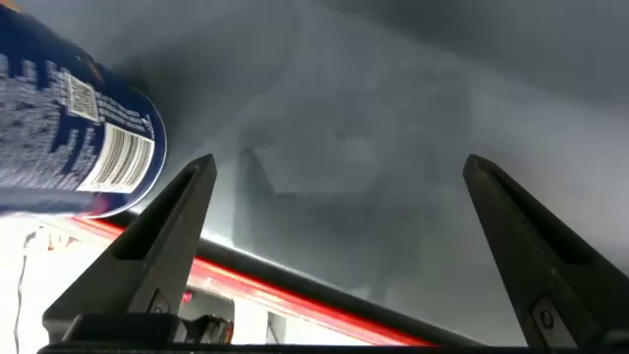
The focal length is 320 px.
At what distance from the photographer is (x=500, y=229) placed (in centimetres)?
10.2

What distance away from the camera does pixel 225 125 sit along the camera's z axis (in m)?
0.168

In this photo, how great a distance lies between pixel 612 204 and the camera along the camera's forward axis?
175 millimetres

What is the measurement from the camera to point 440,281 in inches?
6.46

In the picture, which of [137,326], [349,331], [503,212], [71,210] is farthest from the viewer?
[349,331]

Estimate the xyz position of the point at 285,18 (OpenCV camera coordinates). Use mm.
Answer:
(-17, -88, 176)

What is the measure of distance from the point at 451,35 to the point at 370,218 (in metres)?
0.113

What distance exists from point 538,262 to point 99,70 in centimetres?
16.0

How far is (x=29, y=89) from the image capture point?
0.287 feet

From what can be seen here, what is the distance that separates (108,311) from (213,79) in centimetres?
13.2

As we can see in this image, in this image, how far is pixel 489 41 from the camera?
0.182 metres

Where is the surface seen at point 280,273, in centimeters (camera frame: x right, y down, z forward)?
(-1.8, 4.7, 16.0)

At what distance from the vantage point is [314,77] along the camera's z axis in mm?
174

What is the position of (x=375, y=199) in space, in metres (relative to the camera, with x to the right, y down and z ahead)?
(0.031, 0.011, 0.168)

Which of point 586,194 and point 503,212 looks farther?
point 586,194

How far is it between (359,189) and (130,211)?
0.381 ft

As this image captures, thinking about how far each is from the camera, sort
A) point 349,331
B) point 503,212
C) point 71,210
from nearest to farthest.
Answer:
point 503,212 → point 71,210 → point 349,331

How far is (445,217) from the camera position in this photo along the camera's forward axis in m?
0.169

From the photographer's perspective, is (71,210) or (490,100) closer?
(71,210)

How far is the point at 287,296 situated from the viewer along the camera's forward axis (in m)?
0.159

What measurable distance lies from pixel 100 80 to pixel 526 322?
0.161 metres

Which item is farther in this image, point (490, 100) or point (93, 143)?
point (490, 100)

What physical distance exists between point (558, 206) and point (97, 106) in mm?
219
